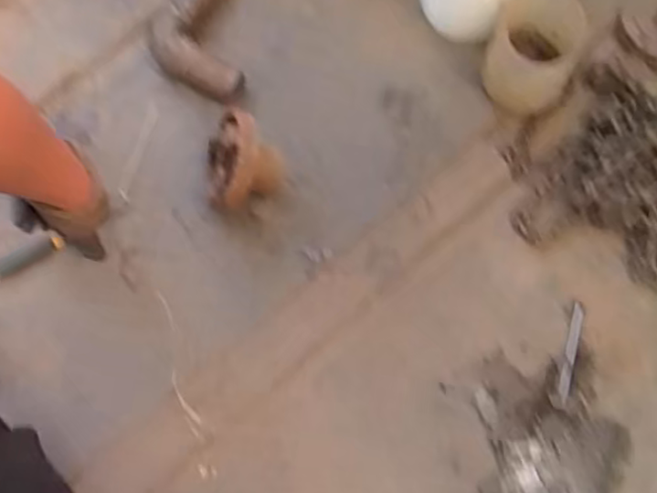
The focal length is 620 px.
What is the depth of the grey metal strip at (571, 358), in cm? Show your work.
Edge pixels: (580, 302), (560, 402)
True size ~ 12.9 cm
Size in the image = sqrt((580 - 560)**2 + (402 - 302)**2) = 102 px
Depth = focal length * true size / size in the image = 620 * 12.9 / 102 = 78.4 cm
